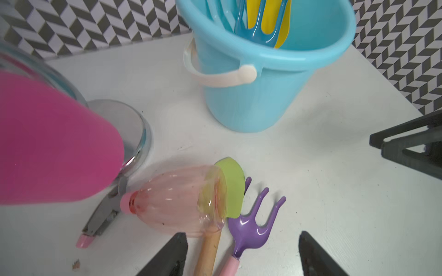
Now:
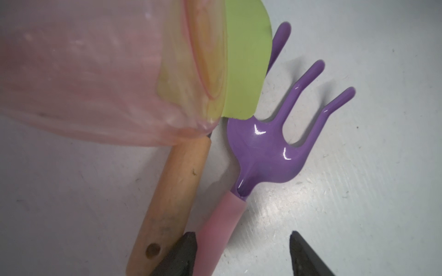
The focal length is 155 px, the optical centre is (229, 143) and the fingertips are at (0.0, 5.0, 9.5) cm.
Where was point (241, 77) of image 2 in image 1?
[232, 200]
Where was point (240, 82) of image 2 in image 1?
[231, 202]
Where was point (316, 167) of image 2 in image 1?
[277, 237]
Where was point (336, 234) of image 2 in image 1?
out of view
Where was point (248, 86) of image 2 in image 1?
[235, 203]
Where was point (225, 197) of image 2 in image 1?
[229, 259]
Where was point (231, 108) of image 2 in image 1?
[229, 213]
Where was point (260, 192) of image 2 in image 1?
[246, 254]
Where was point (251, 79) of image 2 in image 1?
[237, 199]
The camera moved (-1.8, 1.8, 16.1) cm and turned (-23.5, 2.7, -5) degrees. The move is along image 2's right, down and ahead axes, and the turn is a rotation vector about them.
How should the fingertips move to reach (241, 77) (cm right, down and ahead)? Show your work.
In image 1: (232, 200)
Lens distortion: small, but non-square pixels can throw off triangulation
Depth by eye ≈ 10.1 cm
Right of the camera ≈ 0.8 cm
Down from the camera ≈ -4.1 cm
Offset = (right, down, depth) − fingertips = (0.8, -4.1, 10.1) − (0.0, 5.0, 9.5) = (0.8, -9.1, 0.6) cm
Between the fingers? no
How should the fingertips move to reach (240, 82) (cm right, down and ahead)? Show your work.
In image 1: (231, 202)
Lens distortion: small, but non-square pixels can throw off triangulation
Depth by eye ≈ 10.1 cm
Right of the camera ≈ 0.7 cm
Down from the camera ≈ -3.8 cm
Offset = (right, down, depth) − fingertips = (0.7, -3.8, 10.1) − (0.0, 5.0, 9.5) = (0.7, -8.8, 0.6) cm
Between the fingers? no
